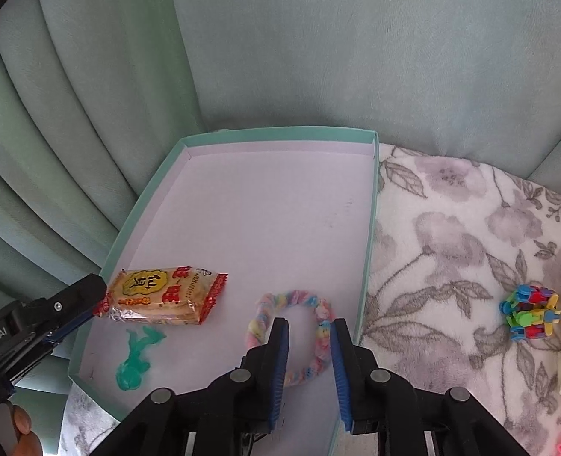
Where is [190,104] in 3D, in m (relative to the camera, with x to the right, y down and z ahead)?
(-0.119, -0.161, 0.300)

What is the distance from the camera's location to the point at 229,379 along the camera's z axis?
7.2 cm

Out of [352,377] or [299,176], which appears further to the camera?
[299,176]

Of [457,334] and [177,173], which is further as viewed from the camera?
[177,173]

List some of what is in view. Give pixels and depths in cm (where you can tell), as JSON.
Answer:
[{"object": "pastel braided ring", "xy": [298, 300]}, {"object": "multicoloured block toy", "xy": [531, 312]}, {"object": "floral blanket", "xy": [452, 220], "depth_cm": 19.0}, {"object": "shallow teal-rimmed tray", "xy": [281, 133], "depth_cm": 26.7}]

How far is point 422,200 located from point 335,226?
8.4cm

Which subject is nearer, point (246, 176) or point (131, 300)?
point (131, 300)

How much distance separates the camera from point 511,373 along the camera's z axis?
10.8cm

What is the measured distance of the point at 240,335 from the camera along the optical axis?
0.584 feet

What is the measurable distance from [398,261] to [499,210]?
0.122 metres

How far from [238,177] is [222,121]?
94mm

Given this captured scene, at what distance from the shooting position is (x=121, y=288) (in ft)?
0.612

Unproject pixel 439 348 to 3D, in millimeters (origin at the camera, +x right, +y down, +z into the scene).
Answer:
(106, 79, 139)

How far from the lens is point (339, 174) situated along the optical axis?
9.61 inches

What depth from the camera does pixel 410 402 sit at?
2.18 inches

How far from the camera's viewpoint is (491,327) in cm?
13.3

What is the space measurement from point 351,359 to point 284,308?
10.2cm

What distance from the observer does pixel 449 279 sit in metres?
0.164
